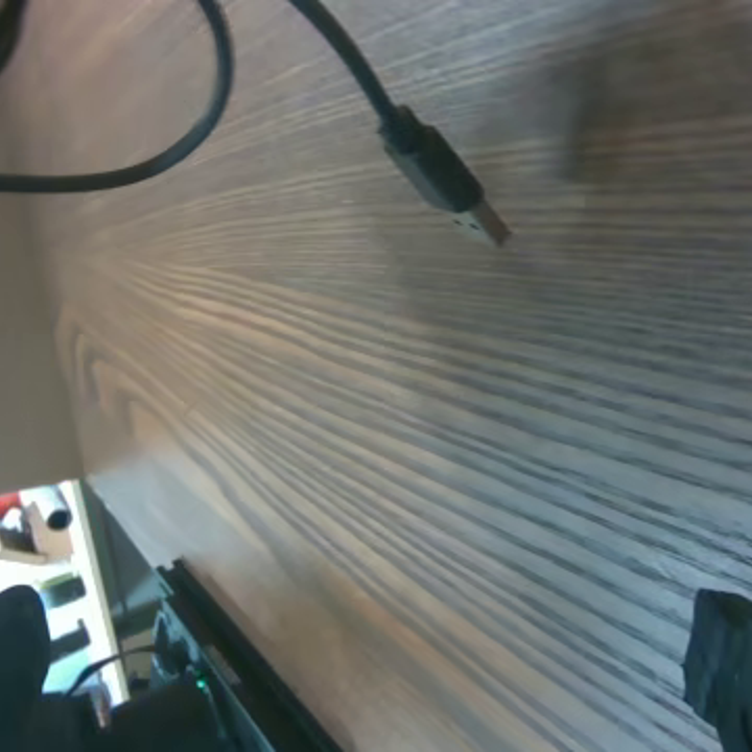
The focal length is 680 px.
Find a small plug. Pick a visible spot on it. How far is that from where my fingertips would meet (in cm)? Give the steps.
Where the fingertips would meet: pixel (376, 623), depth ≈ 9.5 cm
Small plug: pixel (423, 155), depth ≈ 14.2 cm
Forward = object depth − fingertip depth = 14.2 − 9.5 = 4.7 cm
Right of the fingertips ≈ 1.0 cm
Down from the fingertips ≈ -8.1 cm
Total distance = √(forward² + right² + down²) = √(4.7² + 1.0² + (-8.1)²) = 9.4 cm
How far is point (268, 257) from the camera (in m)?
0.27
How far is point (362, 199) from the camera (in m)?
0.21
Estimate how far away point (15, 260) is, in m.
0.77
